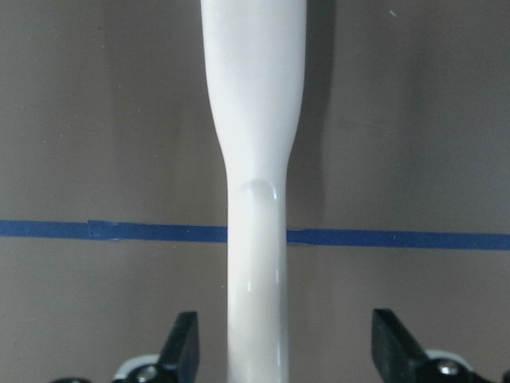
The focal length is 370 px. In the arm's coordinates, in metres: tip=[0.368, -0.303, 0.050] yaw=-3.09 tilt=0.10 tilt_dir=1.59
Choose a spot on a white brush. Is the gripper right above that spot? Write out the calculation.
White brush: pixel (253, 37)
Spot straight below the gripper: (284, 327)
Offset right in the picture ≈ -0.011 m
Offset up in the picture ≈ 0.117 m
Picture right, in the arm's axes = (cos(yaw), sin(yaw)) = (cos(-3.09), sin(-3.09)) = (-0.999, -0.052)
Picture up, in the arm's axes = (-sin(yaw), cos(yaw)) = (0.052, -0.999)
Move = offset right × picture right + offset up × picture up = -0.011 × (-0.999, -0.052) + 0.117 × (0.052, -0.999) = (0.017, -0.116) m
New position = tip + move = (0.368, -0.303) + (0.017, -0.116) = (0.385, -0.419) m
Length of the move = √(0.017² + (-0.116)²) = 0.117 m
Lined up (within 0.02 m)? 0.117 ≥ 0.02, so no
